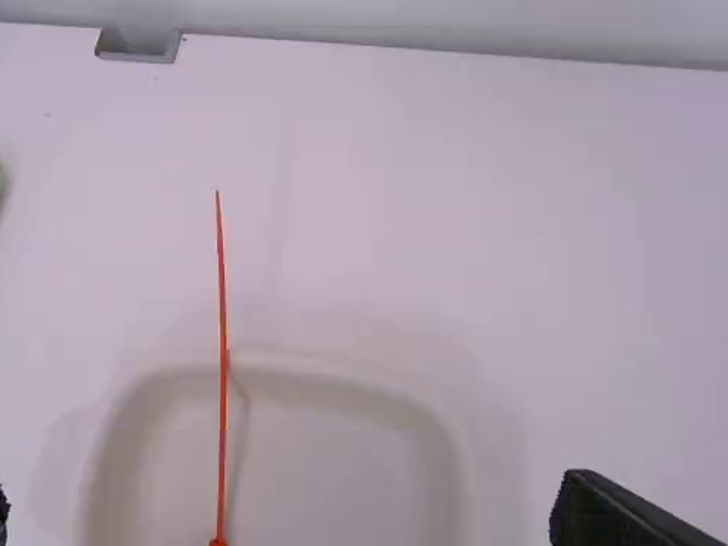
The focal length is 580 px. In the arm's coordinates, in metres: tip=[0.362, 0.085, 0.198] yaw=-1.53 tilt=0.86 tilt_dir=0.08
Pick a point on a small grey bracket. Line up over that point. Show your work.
Small grey bracket: pixel (136, 45)
Where the gripper would land: (306, 532)
Offset right in the image ≈ -0.123 m
Offset up in the image ≈ 0.352 m
Image right, in the arm's axes = (cos(yaw), sin(yaw)) = (cos(-1.53), sin(-1.53)) = (0.041, -0.999)
Image up, in the arm's axes = (-sin(yaw), cos(yaw)) = (0.999, 0.041)
Move = offset right × image right + offset up × image up = -0.123 × (0.041, -0.999) + 0.352 × (0.999, 0.041) = (0.347, 0.137) m
Target = tip + move = (0.362, 0.085) + (0.347, 0.137) = (0.709, 0.222) m
Distance to move = √(0.347² + 0.137²) = 0.373 m
Lined up before the move (within 0.02 m)? 0.373 ≥ 0.02, so no
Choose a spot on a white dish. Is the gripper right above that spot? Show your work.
White dish: pixel (454, 436)
Where the gripper would land: (306, 532)
Offset right in the image ≈ 0.075 m
Offset up in the image ≈ 0.043 m
Image right, in the arm's axes = (cos(yaw), sin(yaw)) = (cos(-1.53), sin(-1.53)) = (0.041, -0.999)
Image up, in the arm's axes = (-sin(yaw), cos(yaw)) = (0.999, 0.041)
Move = offset right × image right + offset up × image up = 0.075 × (0.041, -0.999) + 0.043 × (0.999, 0.041) = (0.046, -0.073) m
Target = tip + move = (0.362, 0.085) + (0.046, -0.073) = (0.408, 0.012) m
Distance to move = √(0.046² + (-0.073)²) = 0.086 m
Lined up (within 0.02 m)? 0.086 ≥ 0.02, so no
